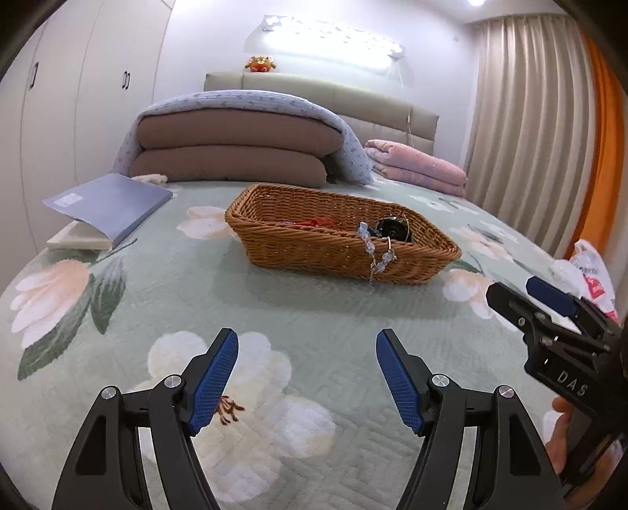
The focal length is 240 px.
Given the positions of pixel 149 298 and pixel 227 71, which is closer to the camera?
pixel 149 298

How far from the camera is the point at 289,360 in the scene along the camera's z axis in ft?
0.584

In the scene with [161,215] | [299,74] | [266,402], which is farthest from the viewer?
[299,74]

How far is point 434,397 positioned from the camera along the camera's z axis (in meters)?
0.066

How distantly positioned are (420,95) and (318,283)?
2278mm

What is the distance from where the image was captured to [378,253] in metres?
0.246

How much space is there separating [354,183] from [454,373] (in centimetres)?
82.7

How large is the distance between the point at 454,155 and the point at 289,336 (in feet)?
8.329

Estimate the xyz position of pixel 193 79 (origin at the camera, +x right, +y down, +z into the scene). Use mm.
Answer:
(-922, -1503, 1312)

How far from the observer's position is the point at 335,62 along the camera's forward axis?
55.77 inches

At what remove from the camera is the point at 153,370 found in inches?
5.57

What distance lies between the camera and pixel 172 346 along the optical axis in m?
0.165

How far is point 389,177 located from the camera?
124.7 cm

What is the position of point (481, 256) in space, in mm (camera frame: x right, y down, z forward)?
(387, -28, 447)

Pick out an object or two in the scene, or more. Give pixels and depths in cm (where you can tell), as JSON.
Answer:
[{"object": "grey folder", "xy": [106, 206], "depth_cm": 29.6}, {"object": "brown wicker basket", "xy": [314, 251], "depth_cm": 25.6}, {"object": "plastic bag", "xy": [589, 275]}, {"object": "clear bead bracelet", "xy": [379, 255]}, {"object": "black watch", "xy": [393, 232]}]

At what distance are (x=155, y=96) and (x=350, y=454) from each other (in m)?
2.331

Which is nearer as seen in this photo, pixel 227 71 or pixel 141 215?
pixel 141 215

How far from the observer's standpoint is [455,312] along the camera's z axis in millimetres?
257
